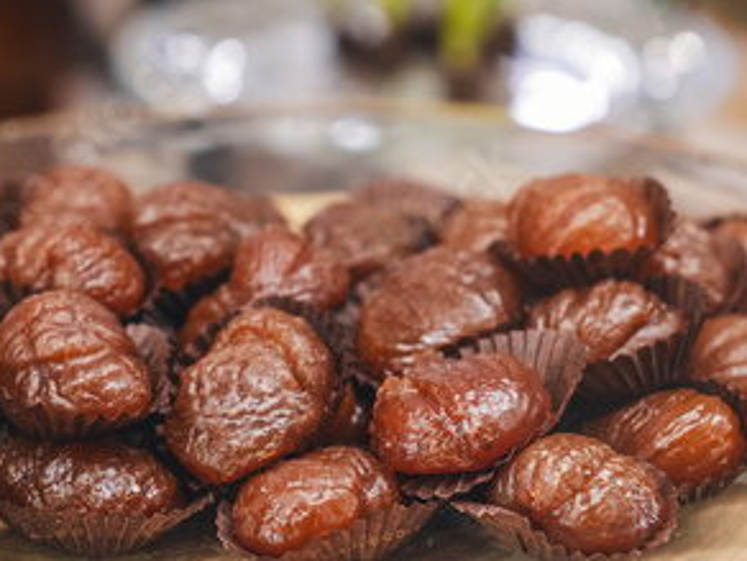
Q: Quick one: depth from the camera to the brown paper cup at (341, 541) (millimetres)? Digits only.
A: 413
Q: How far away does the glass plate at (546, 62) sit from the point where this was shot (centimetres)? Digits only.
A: 87.6
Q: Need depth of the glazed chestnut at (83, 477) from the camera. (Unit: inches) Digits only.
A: 16.8
